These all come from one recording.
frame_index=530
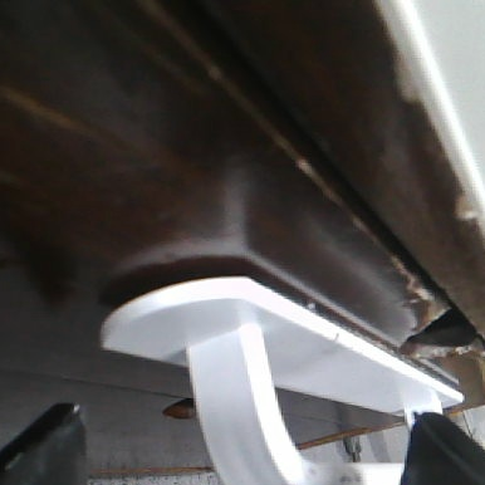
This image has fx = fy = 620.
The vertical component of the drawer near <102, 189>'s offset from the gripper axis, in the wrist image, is 0.056m up.
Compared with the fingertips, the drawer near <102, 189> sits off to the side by 0.017m to the left.
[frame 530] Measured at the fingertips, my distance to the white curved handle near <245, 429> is 0.010m.
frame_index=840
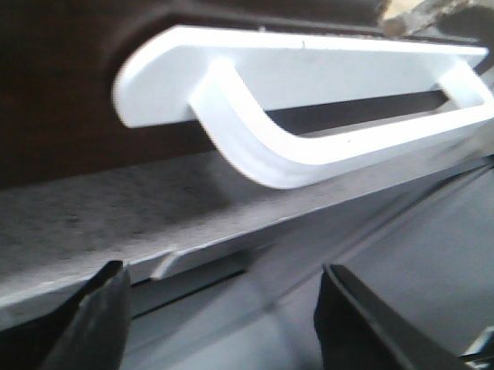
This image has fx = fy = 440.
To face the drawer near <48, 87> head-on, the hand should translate 0.035m to the left and 0.056m up.
